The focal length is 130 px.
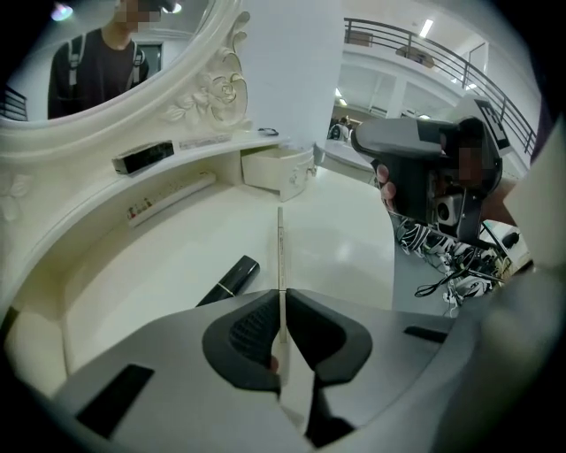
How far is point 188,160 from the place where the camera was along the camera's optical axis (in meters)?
0.143

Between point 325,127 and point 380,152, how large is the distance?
145.0cm

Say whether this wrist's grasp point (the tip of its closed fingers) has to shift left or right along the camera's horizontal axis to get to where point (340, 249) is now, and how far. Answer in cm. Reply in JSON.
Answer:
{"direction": "right", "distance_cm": 7.2}

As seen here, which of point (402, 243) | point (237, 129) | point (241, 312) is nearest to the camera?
point (241, 312)

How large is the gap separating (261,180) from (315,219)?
0.426 ft

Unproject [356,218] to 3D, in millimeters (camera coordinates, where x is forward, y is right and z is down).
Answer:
(230, 139, -13)

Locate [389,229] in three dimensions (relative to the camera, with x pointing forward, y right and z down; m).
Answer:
(0.215, 0.204, 0.009)

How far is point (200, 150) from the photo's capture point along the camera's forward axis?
0.499 feet

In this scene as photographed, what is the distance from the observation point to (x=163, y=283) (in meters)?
0.109

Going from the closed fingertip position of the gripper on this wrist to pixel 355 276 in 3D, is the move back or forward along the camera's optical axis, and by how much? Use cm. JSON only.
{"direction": "forward", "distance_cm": 3.2}

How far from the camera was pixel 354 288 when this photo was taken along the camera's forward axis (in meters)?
0.130

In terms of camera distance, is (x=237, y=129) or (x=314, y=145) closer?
(x=237, y=129)

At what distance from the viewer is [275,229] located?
188mm

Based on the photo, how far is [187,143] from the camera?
0.493ft

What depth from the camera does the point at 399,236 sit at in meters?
1.355

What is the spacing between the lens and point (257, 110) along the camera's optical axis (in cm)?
36.9

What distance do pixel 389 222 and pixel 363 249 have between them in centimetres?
12.6

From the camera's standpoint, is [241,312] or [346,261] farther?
[346,261]

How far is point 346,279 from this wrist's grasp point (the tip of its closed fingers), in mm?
72

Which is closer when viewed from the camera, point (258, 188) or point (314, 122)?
point (258, 188)

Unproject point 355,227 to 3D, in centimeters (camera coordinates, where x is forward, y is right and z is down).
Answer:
(20.8, 12.4, 0.5)

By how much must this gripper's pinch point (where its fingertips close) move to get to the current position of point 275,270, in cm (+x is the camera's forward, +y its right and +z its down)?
(3.1, -1.5, -0.4)

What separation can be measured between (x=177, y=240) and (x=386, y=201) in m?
0.268

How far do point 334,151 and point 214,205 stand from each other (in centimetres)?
90.6

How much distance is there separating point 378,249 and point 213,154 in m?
0.280

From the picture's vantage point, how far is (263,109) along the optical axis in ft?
1.278

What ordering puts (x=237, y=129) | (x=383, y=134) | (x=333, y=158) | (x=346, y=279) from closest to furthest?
(x=383, y=134), (x=346, y=279), (x=237, y=129), (x=333, y=158)
